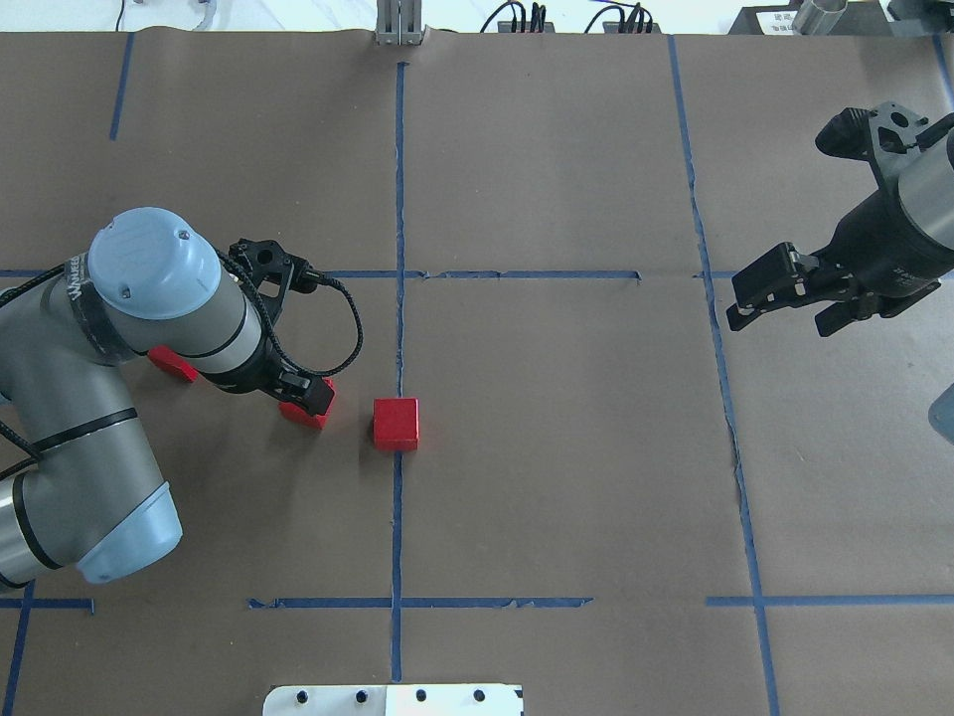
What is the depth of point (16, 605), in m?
0.75
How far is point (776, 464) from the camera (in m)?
0.81
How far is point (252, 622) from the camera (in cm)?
74.8
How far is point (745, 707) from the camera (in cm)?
72.2
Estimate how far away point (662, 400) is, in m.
0.84
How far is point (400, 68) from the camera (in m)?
1.02
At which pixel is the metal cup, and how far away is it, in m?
(813, 17), 1.078 m
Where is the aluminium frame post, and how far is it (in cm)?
(397, 22), 99.0 cm
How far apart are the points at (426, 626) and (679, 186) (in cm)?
65.7
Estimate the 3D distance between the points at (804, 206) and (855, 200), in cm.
7.1
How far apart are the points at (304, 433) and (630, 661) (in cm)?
43.7
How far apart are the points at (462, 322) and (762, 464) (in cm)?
39.2
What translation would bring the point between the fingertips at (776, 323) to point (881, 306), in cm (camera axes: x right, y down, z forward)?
7.0, -1.2, -3.7
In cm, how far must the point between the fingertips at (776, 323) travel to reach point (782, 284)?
10.1
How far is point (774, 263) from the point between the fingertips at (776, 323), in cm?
11.3
